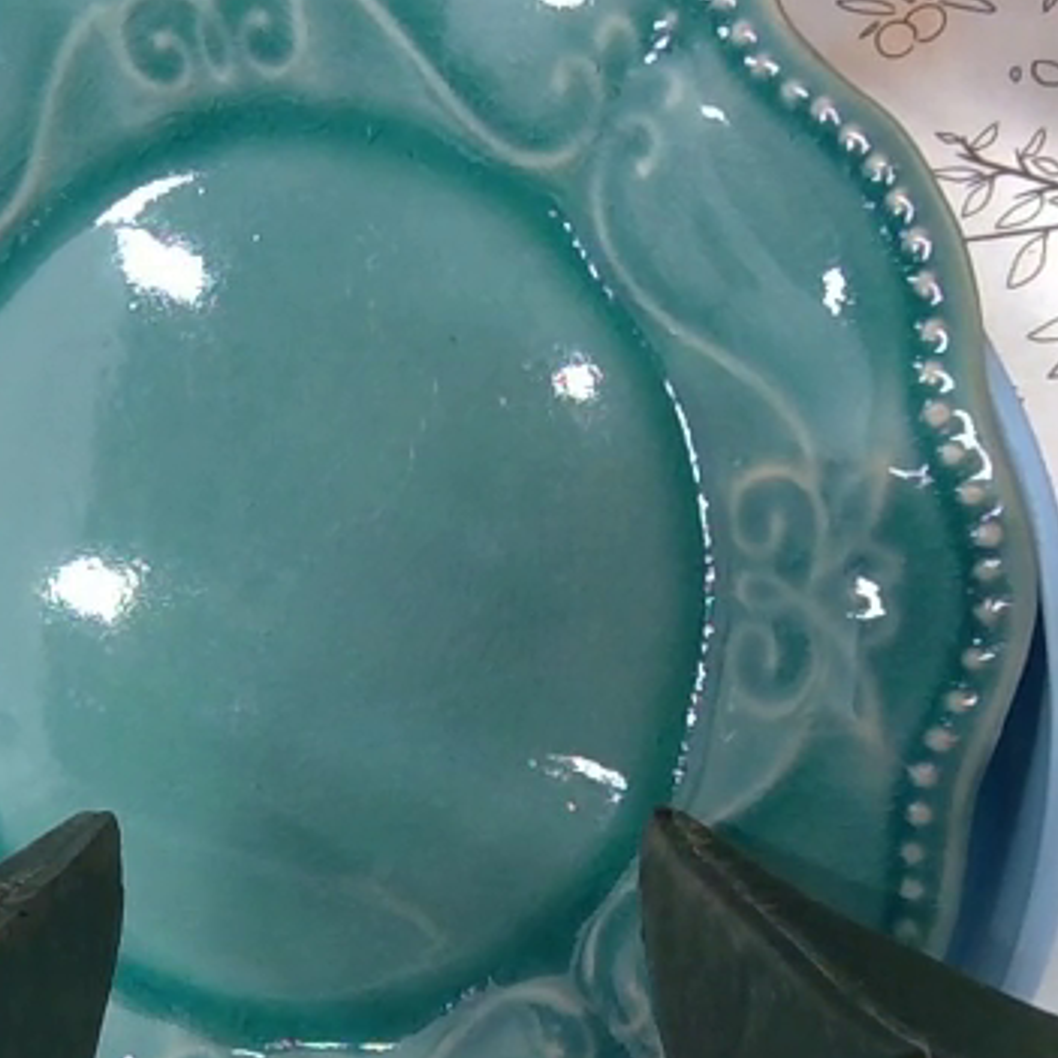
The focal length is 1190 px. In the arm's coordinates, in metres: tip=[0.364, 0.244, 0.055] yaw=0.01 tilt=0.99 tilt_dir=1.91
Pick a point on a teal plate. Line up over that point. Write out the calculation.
Teal plate: pixel (360, 420)
Where the gripper would land: (450, 827)
Gap right in the picture ≈ -0.010 m
Gap up in the picture ≈ 0.058 m
Picture right, in the arm's axes = (cos(yaw), sin(yaw)) = (cos(0.01), sin(0.01)) = (1.000, 0.010)
Picture up, in the arm's axes = (-sin(yaw), cos(yaw)) = (-0.010, 1.000)
Move = gap right × picture right + gap up × picture up = -0.010 × (1.000, 0.010) + 0.058 × (-0.010, 1.000) = (-0.011, 0.058) m
New position = tip + move = (0.364, 0.244) + (-0.011, 0.058) = (0.353, 0.302) m
Length of the move = √((-0.011)² + 0.058²) = 0.059 m
Lined up to begin with (within 0.02 m)? 0.059 ≥ 0.02, so no
